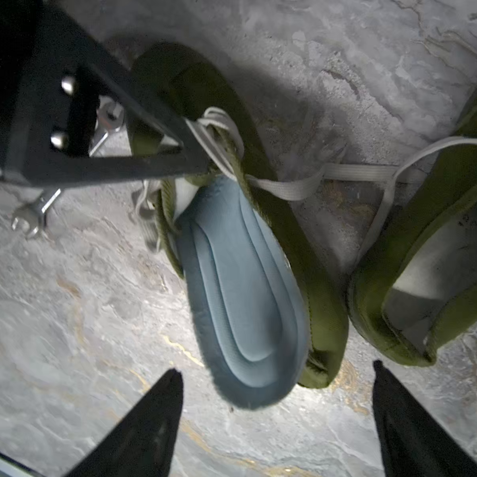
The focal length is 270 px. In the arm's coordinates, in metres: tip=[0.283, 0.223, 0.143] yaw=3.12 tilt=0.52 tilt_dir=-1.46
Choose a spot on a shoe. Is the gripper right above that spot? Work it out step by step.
Shoe: at (324, 317)
Spot straight below the gripper: (292, 305)
Error right in the picture ≈ 0.023 m
Error up in the picture ≈ 0.002 m
Picture right, in the arm's axes = (cos(yaw), sin(yaw)) = (cos(3.12), sin(3.12)) = (-1.000, 0.022)
Picture up, in the arm's axes = (-sin(yaw), cos(yaw)) = (-0.022, -1.000)
Move = error right * picture right + error up * picture up = 0.023 * (-1.000, 0.022) + 0.002 * (-0.022, -1.000) = (-0.023, -0.001) m
Target = tip + move = (0.283, 0.223) + (-0.023, -0.001) = (0.260, 0.222) m
Distance to move = sqrt((-0.023)^2 + (-0.001)^2) = 0.023 m
Lined up (within 0.02 m)? 0.023 >= 0.02, so no
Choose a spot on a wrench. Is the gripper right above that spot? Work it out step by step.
Wrench: at (32, 215)
Spot straight below the gripper: (292, 305)
Error right in the picture ≈ -0.244 m
Error up in the picture ≈ 0.072 m
Picture right, in the arm's axes = (cos(yaw), sin(yaw)) = (cos(3.12), sin(3.12)) = (-1.000, 0.022)
Picture up, in the arm's axes = (-sin(yaw), cos(yaw)) = (-0.022, -1.000)
Move = error right * picture right + error up * picture up = -0.244 * (-1.000, 0.022) + 0.072 * (-0.022, -1.000) = (0.242, -0.077) m
Target = tip + move = (0.283, 0.223) + (0.242, -0.077) = (0.525, 0.146) m
Distance to move = sqrt(0.242^2 + (-0.077)^2) = 0.254 m
Lined up (within 0.02 m)? 0.254 >= 0.02, so no
